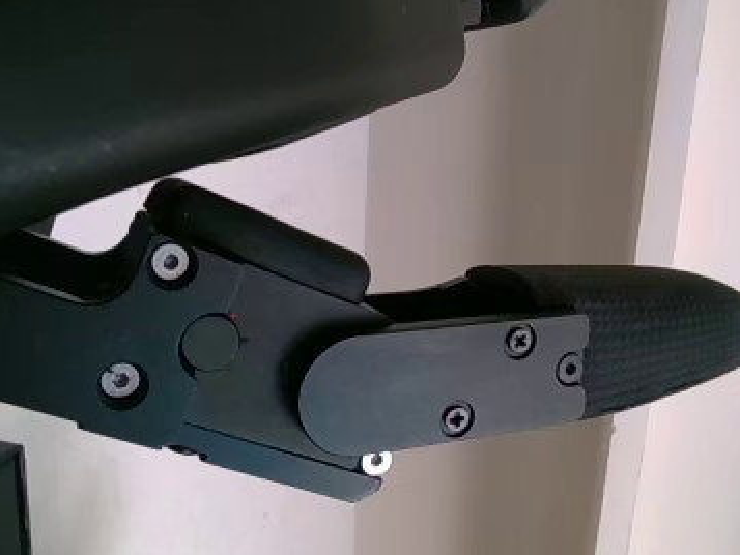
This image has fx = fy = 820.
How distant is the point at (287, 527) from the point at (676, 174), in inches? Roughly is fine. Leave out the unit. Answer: 13
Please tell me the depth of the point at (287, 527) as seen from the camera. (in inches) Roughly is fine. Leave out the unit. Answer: 19
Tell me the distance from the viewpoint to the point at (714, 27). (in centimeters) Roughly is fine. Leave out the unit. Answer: 52
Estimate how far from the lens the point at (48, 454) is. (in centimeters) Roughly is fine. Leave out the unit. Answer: 27
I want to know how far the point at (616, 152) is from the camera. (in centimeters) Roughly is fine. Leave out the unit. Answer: 55
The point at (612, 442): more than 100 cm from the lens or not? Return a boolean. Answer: false
